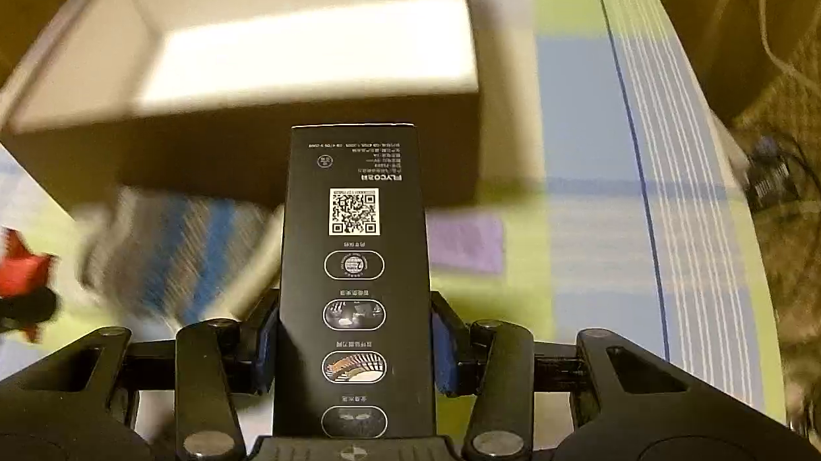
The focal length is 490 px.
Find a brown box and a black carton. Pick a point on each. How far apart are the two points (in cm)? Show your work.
Brown box: pixel (187, 68), depth: about 47.5 cm
Black carton: pixel (355, 288), depth: about 12.5 cm
Gap in the image plane: about 22.4 cm
Depth gap = 47.5 - 12.5 = 35.0 cm
Straight-line distance = sqrt(gap in the image plane^2 + depth gap^2) = sqrt(22.4^2 + 35.0^2) = 41.6 cm
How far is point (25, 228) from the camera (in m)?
0.39
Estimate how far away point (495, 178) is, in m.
0.34
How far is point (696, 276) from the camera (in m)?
0.27
